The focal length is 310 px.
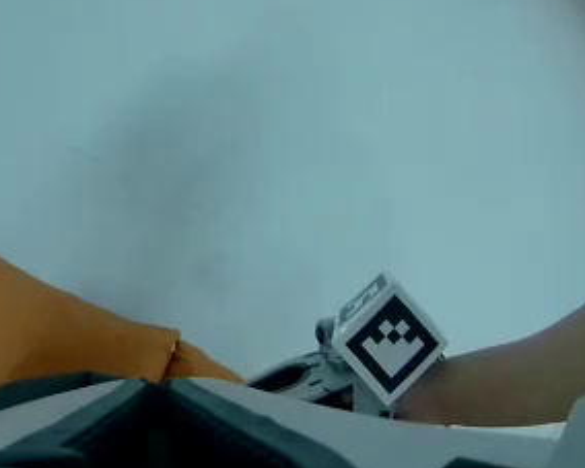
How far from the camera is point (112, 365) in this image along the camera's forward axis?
379 millimetres

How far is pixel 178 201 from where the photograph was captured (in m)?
0.556

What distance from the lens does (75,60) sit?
462 mm

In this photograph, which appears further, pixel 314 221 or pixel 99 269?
pixel 314 221

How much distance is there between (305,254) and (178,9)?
0.576 m

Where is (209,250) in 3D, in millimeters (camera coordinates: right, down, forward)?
(-154, 32, 583)

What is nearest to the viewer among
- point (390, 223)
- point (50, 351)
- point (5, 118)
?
point (50, 351)

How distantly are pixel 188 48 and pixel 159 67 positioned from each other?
0.240 feet

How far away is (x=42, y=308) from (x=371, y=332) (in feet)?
1.413

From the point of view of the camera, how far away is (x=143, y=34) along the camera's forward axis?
51.5cm

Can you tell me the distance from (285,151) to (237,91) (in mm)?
152

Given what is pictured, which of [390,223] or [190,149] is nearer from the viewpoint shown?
[190,149]

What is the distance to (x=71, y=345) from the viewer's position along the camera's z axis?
0.352 metres

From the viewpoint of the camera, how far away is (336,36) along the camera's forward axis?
2.233ft

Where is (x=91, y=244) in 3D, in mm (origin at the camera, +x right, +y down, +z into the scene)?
(-366, 21, 495)

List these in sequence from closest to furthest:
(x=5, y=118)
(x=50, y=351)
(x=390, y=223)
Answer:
1. (x=50, y=351)
2. (x=5, y=118)
3. (x=390, y=223)

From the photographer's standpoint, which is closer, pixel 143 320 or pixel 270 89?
pixel 143 320

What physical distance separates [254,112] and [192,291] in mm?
376

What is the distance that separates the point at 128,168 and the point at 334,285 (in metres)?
0.483

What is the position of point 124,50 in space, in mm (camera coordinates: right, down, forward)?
(-301, -378, 502)

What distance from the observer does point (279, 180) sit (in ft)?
2.075

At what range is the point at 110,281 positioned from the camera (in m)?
0.512

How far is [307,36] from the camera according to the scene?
65.2cm
